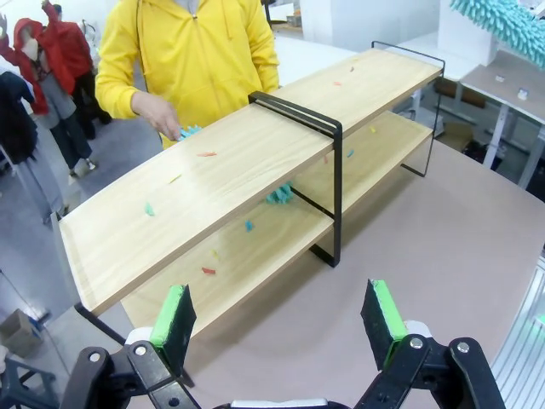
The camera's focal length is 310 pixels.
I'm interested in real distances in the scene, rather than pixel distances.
How far do you reckon the spot at (425, 290) is from the spot at (281, 353)? Reply in plain English. -> approx 33.5 cm
Could you work out the distance between the spot at (305, 92) and the spot at (430, 369)? Reply in plain English. -> The distance is about 55.0 cm.
Report the point-to-point distance between the spot at (75, 118) and the spot at (499, 361). Reply in plain English. -> Approximately 286.0 cm.
Work out how far the spot at (281, 353) is from the camera's viewpoint. Reply in plain English. -> The camera is 56.5 cm from the spot at (281, 353).
Say the depth of the spot at (499, 361). Reply in plain English. -> About 45.2 cm from the camera.
Is the spot at (75, 118) nearer than 88 cm to the camera or not? True or false? -> false
How far does the camera sit from the spot at (291, 356)? Reply in plain English. -> Estimated at 55.8 cm.
